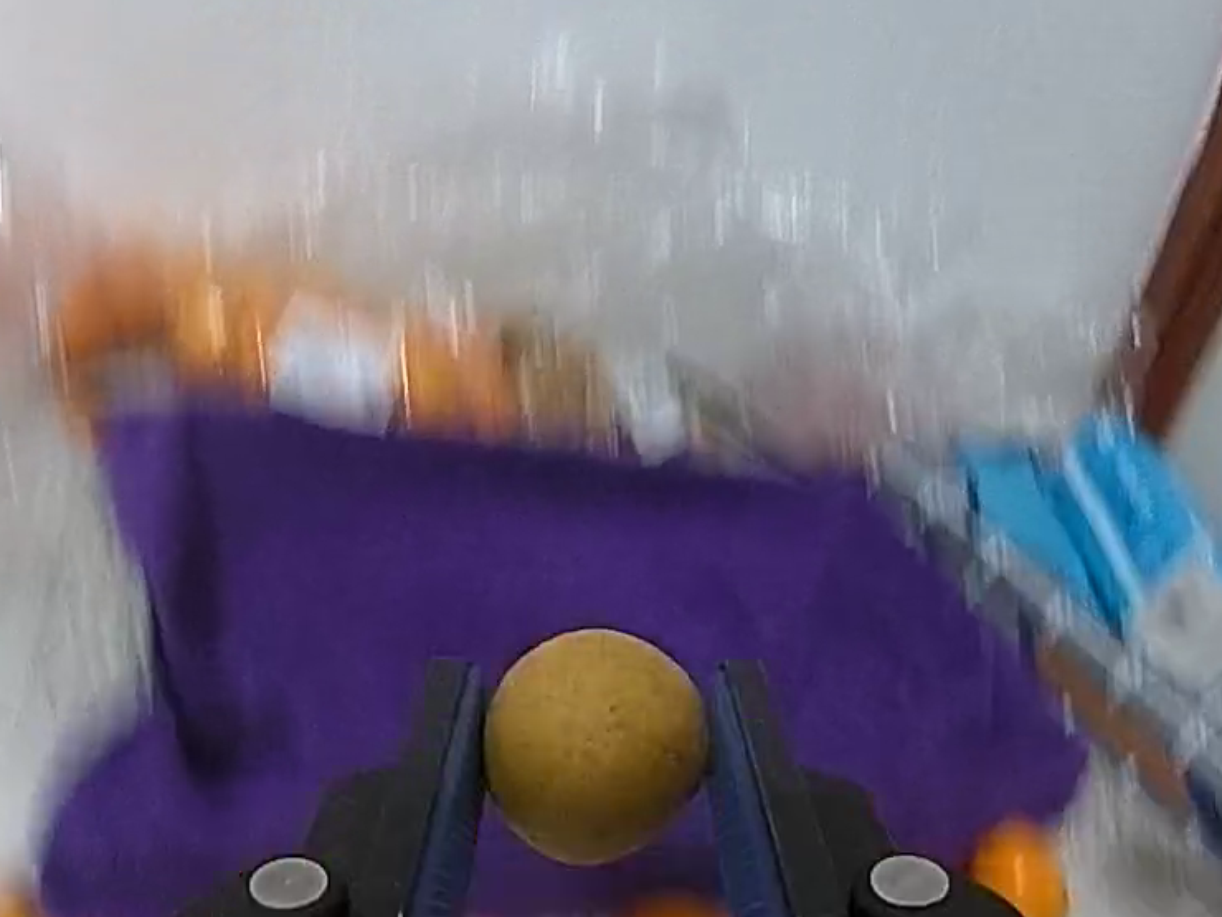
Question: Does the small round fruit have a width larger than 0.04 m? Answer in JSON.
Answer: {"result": false}

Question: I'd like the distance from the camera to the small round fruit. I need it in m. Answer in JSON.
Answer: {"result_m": 0.107}

